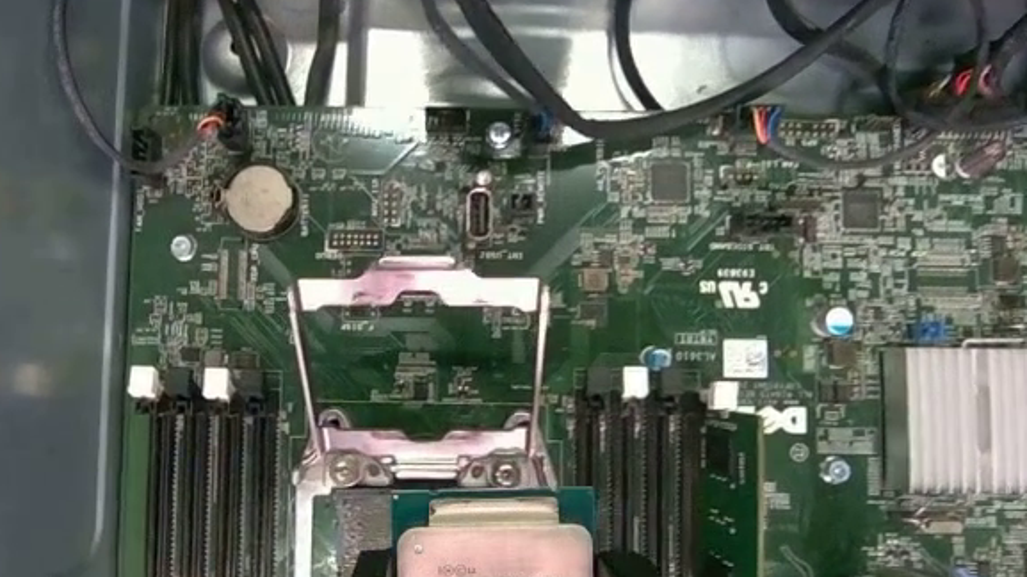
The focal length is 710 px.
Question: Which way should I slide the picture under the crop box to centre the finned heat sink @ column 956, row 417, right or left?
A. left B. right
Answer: A

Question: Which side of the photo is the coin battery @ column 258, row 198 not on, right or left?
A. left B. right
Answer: B

